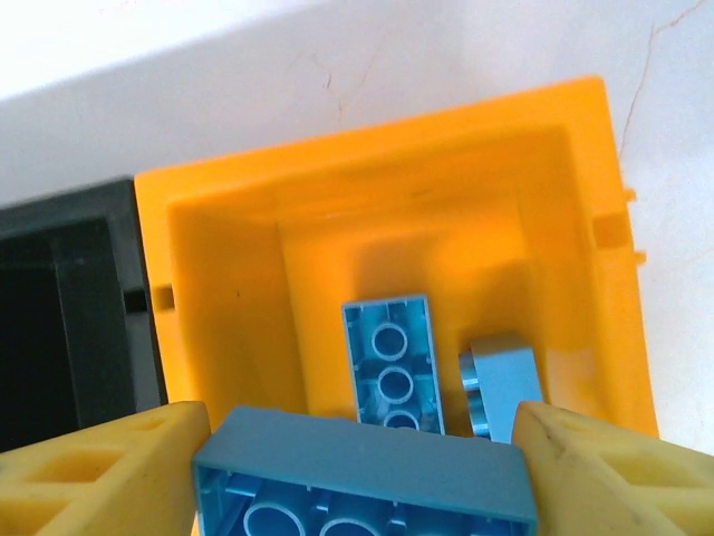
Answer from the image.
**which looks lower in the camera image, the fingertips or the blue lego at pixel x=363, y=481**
the blue lego at pixel x=363, y=481

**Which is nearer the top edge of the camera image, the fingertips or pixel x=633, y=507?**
the fingertips

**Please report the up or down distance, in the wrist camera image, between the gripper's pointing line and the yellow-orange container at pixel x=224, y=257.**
up: 0.012 meters

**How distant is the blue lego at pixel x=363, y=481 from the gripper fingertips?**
0.018 meters

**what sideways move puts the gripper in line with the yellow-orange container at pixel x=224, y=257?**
left: 0.044 meters

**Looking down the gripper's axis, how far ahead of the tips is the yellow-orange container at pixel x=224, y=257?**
0.059 meters

